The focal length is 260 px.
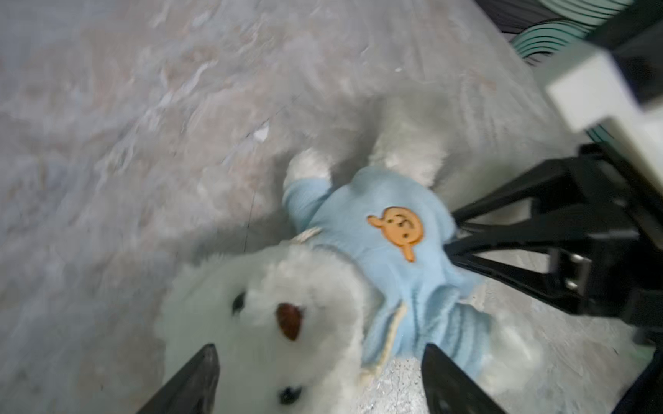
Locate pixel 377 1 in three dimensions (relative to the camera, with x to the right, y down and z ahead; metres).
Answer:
(0.081, -0.344, 0.465)

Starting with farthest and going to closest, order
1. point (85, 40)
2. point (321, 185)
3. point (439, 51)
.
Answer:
point (439, 51) → point (85, 40) → point (321, 185)

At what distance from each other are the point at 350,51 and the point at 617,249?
1.196 ft

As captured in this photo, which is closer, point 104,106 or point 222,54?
point 104,106

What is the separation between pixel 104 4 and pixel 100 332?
342mm

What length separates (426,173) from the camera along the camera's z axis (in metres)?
0.230

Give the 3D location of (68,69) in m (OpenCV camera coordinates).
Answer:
(-0.265, -0.129, 0.247)

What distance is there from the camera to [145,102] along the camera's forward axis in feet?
0.846

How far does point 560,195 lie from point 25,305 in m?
0.377

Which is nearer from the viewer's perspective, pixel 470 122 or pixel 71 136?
pixel 71 136

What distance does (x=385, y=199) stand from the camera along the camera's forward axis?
0.192 m

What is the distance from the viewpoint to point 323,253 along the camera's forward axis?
15.5 centimetres

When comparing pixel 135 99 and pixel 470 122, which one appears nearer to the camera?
pixel 135 99

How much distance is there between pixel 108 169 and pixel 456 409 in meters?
0.291

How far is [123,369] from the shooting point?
0.575ft

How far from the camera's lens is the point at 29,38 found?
0.247 metres

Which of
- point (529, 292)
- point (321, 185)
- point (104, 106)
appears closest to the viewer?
point (529, 292)

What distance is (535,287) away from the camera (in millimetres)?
167

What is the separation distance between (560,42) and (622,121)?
0.607 meters

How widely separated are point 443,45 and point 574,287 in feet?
1.466

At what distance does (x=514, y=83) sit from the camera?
48.6cm

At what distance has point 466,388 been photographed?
71 millimetres

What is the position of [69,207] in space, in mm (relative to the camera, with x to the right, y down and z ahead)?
(-216, 0, 202)
